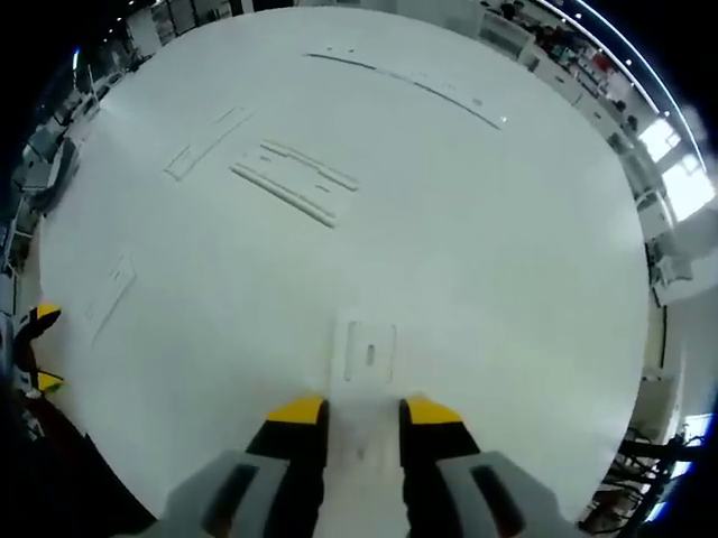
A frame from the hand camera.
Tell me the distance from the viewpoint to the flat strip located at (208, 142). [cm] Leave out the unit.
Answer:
16.5
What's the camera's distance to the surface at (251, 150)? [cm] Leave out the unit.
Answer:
16.4
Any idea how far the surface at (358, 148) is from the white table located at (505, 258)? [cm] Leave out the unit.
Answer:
14.8
